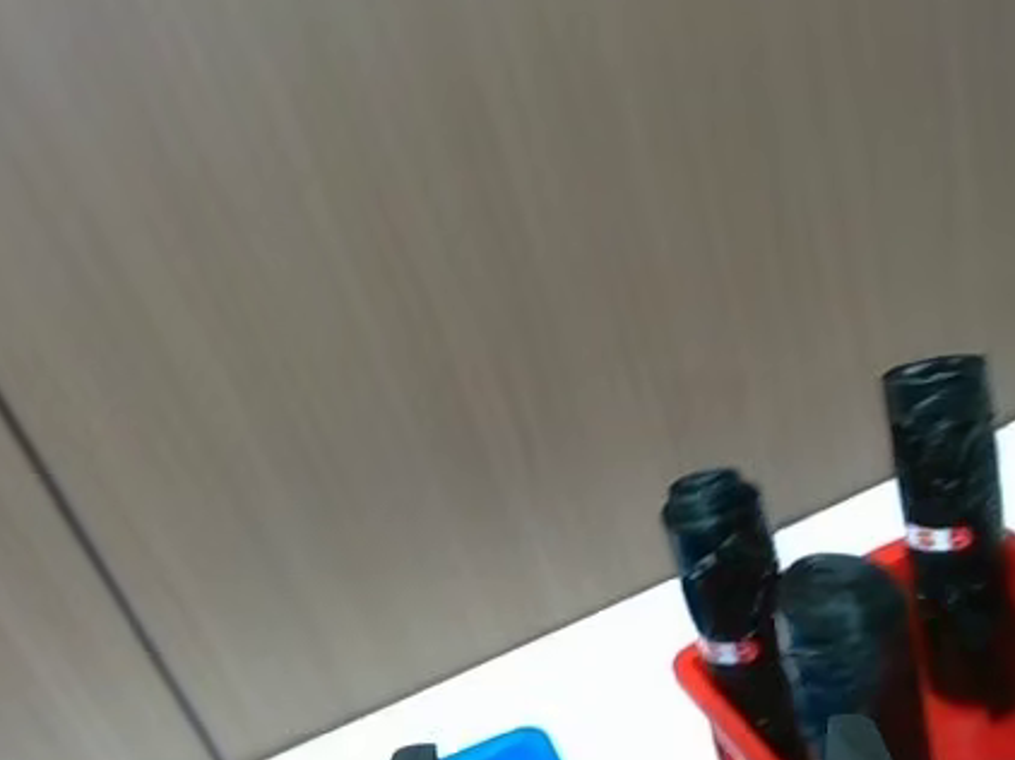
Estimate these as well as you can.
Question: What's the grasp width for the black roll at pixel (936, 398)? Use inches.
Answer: ~1.6 inches

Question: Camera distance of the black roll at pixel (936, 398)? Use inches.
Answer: ~15.8 inches

